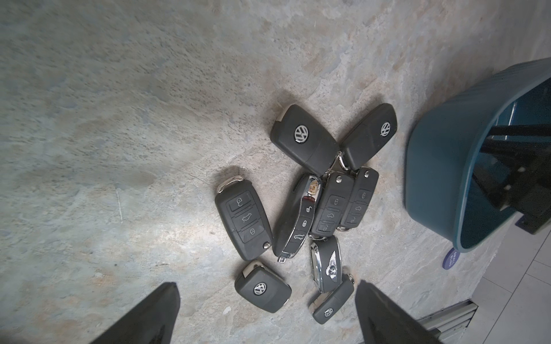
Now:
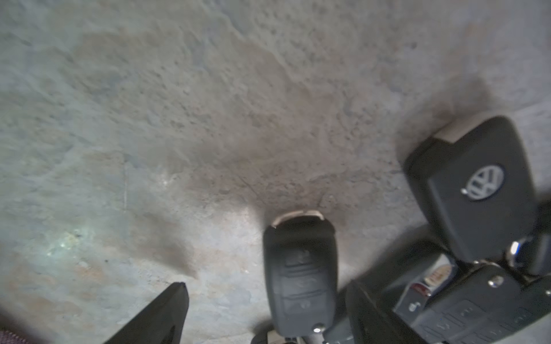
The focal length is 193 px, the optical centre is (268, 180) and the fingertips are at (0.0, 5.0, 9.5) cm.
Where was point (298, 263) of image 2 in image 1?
[238, 207]
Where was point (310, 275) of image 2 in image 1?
[247, 211]
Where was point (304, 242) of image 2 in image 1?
[237, 193]
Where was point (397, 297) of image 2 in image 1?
[298, 207]
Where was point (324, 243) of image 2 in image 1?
[248, 190]
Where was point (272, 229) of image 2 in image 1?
[218, 195]
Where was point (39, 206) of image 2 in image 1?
[59, 240]
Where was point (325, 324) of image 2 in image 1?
[270, 242]
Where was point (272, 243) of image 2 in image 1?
[220, 201]
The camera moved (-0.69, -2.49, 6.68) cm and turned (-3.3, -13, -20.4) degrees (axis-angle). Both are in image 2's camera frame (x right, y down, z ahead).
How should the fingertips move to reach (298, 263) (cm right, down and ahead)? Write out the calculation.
Match in image 1: (238, 207)
Lens distortion: small
Without the rotation = (238, 207) rotated by (3.3, 13, 20.4) degrees = (276, 191)
Disparity in y = 191 - 263 = -72 px
Pixels from centre = 191 - 180 = 11 px
Depth = (focal length * move down - pixels from centre * move ahead) / disparity = (193 * (-2.49) - 11 * 6.68) / (-72) = (-480.57 - 73.48) / (-72) = -554.05 / (-72) = 7.7 cm
Right of the camera ≈ 1.2 cm
Down from the camera ≈ 3.1 cm
From the fingertips = (right, down, depth) - fingertips = (1.2, 3.1, 7.7) - (0.0, 5.0, 9.5) = (1.2, -1.9, -1.8) cm
Between the fingers? no
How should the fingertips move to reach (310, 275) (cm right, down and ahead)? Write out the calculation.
Match in image 1: (247, 211)
Lens distortion: small
Without the rotation = (247, 211) rotated by (3.3, 13, 20.4) degrees = (283, 198)
Disparity in y = 198 - 275 = -77 px
Pixels from centre = 198 - 180 = 18 px
Depth = (focal length * move down - pixels from centre * move ahead) / disparity = (193 * (-2.49) - 18 * 6.68) / (-77) = (-480.57 - 120.24) / (-77) = -600.81 / (-77) = 7.8 cm
Right of the camera ≈ 1.7 cm
Down from the camera ≈ 3.6 cm
From the fingertips = (right, down, depth) - fingertips = (1.7, 3.6, 7.8) - (0.0, 5.0, 9.5) = (1.7, -1.4, -1.7) cm
Between the fingers? no
